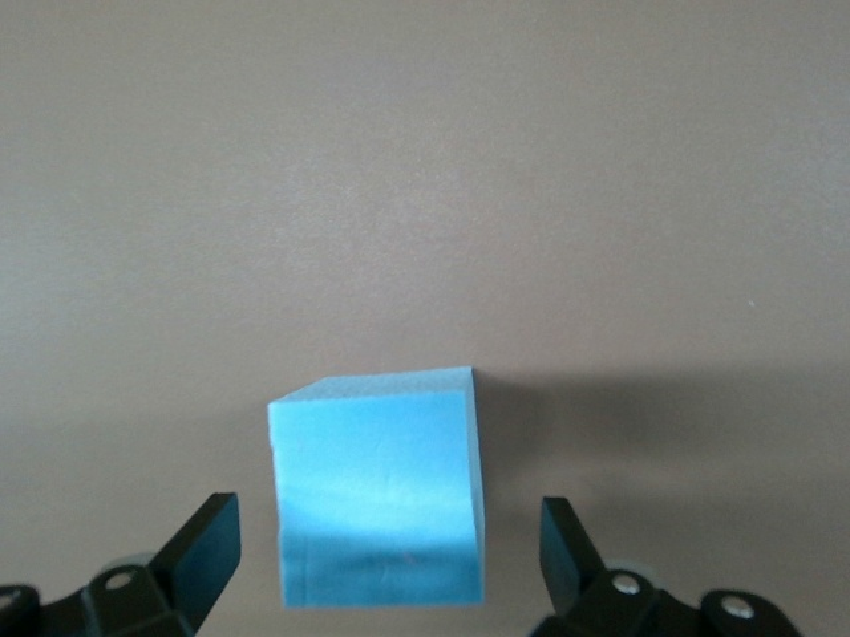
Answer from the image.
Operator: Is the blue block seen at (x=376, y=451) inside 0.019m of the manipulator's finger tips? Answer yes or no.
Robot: No.
